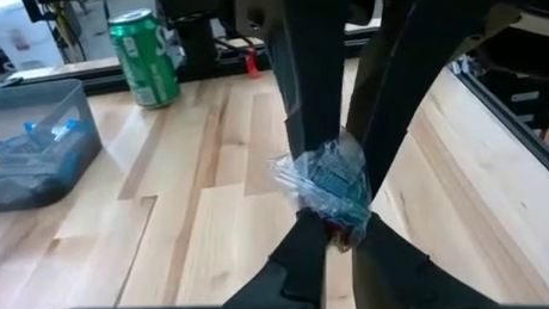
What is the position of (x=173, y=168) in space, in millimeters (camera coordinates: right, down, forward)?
(-107, 16, 425)

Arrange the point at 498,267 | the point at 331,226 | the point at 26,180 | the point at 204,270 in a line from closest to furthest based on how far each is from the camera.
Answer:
the point at 331,226
the point at 498,267
the point at 204,270
the point at 26,180

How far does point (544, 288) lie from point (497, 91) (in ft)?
1.552

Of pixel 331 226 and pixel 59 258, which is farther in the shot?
pixel 59 258

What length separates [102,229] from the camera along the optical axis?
0.361m

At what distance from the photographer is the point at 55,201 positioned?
409 mm

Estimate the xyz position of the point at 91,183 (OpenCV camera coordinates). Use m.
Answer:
(-0.196, 0.031, 0.429)

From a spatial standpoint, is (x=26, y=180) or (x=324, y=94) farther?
(x=26, y=180)

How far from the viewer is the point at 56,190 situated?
410 millimetres

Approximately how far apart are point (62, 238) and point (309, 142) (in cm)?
33.5

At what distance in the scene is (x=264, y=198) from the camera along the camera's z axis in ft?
1.179

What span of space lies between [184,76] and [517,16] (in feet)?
1.825

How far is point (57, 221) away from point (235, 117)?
0.225 meters

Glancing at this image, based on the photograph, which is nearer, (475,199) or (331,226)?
(331,226)

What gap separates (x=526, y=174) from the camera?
0.323 meters

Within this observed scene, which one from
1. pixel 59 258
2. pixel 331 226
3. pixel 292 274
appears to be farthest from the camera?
pixel 59 258

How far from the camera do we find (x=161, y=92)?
541 mm

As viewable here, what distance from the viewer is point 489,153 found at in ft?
1.165

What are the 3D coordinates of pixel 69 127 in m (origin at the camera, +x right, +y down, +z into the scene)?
(-0.217, -0.029, 0.427)

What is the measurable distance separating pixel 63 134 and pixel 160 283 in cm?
21.5

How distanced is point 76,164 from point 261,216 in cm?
23.2

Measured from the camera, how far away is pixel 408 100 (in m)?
0.106

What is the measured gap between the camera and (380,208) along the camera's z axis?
0.322 meters
